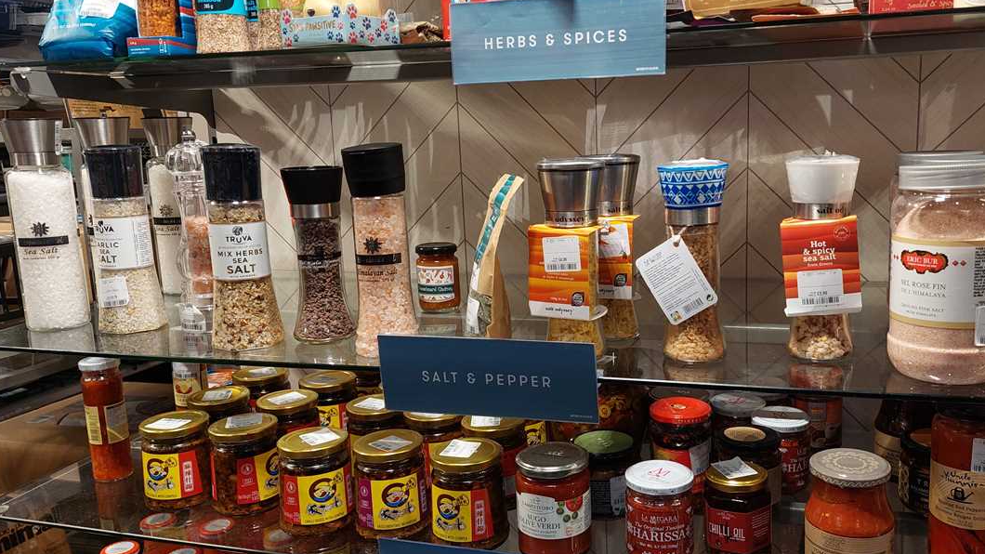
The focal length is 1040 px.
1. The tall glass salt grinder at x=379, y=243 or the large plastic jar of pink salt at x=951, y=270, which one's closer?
large plastic jar of pink salt
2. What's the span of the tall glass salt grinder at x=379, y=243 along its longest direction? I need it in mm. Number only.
206
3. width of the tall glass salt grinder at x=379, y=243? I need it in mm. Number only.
49
